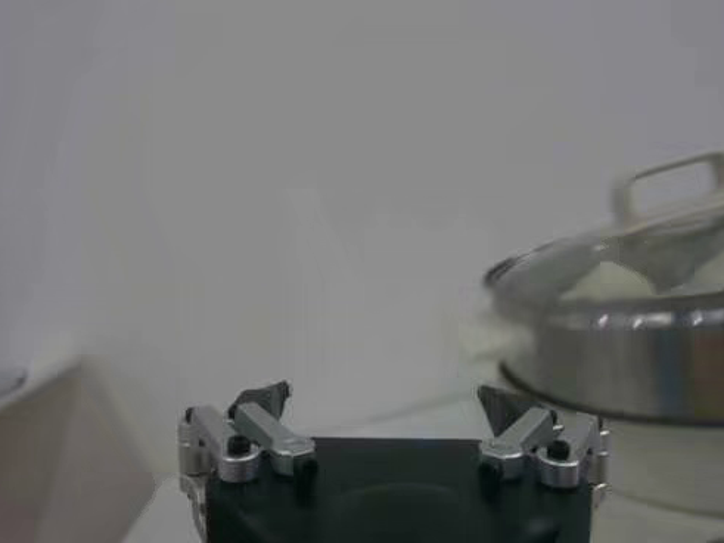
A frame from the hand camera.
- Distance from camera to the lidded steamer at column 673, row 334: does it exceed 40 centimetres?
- No
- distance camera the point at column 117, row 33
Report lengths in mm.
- 623 millimetres.
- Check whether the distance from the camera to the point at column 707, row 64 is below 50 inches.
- Yes
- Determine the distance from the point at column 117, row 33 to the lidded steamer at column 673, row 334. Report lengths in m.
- roughly 0.691 metres
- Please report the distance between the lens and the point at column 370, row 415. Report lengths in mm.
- That's 666 millimetres.
